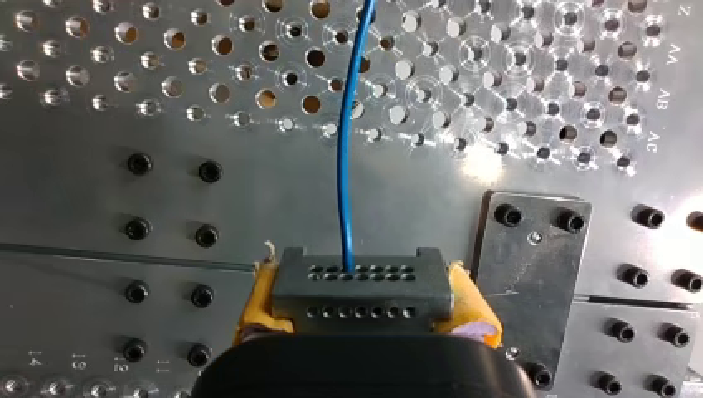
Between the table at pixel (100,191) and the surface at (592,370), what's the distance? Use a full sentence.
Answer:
Measured in 3D, the distance from the table at pixel (100,191) to the surface at (592,370) is 25.9 centimetres.
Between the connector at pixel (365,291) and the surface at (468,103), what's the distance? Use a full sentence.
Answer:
Measured in 3D, the distance from the connector at pixel (365,291) to the surface at (468,103) is 14.4 centimetres.
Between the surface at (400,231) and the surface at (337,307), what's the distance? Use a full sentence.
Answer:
Measured in 3D, the distance from the surface at (400,231) to the surface at (337,307) is 13.1 centimetres.
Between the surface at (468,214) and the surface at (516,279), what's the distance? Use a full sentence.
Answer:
Measured in 3D, the distance from the surface at (468,214) to the surface at (516,279) is 4.0 centimetres.
